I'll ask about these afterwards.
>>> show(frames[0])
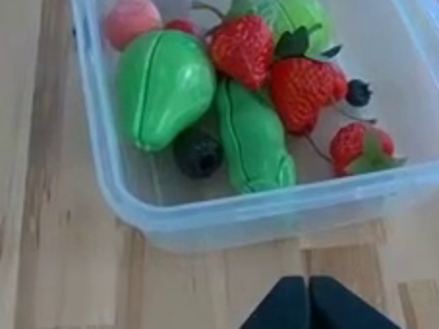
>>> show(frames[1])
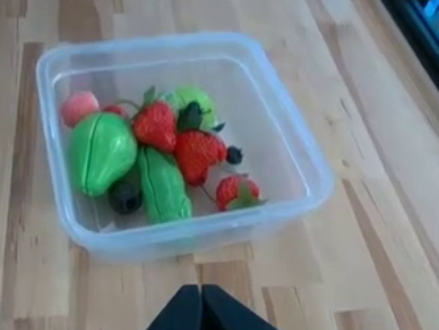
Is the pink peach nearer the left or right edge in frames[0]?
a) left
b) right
a
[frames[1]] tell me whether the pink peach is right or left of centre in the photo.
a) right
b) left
b
